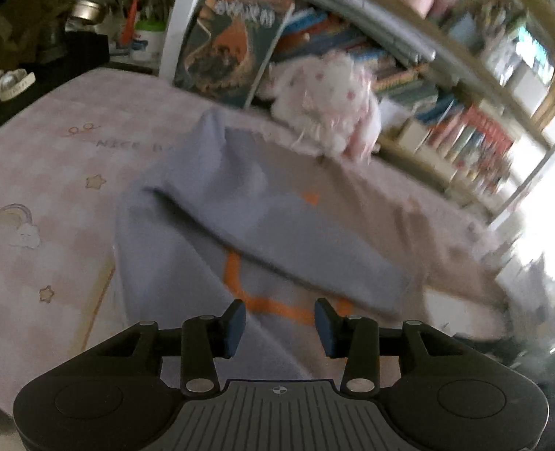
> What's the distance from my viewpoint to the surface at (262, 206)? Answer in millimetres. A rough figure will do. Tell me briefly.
314 mm.
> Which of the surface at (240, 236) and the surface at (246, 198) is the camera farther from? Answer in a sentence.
The surface at (246, 198) is deeper.
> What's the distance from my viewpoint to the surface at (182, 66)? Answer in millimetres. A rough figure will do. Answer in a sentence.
It's 442 mm away.
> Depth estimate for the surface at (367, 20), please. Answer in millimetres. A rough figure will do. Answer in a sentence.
It's about 390 mm away.
